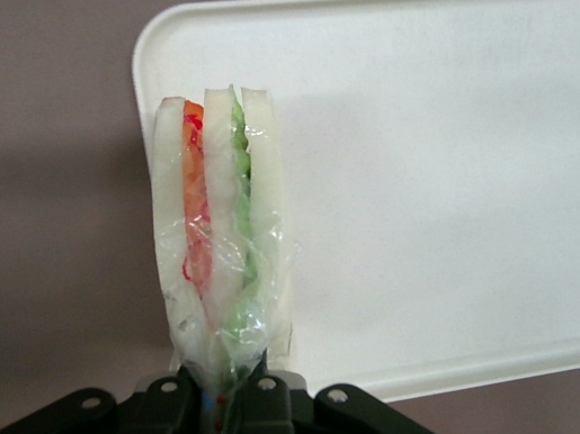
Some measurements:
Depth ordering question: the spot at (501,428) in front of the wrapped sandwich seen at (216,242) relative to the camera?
No
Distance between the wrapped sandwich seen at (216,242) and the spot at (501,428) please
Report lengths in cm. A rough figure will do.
34
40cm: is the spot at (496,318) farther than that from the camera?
No
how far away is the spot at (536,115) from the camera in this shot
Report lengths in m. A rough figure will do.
0.28
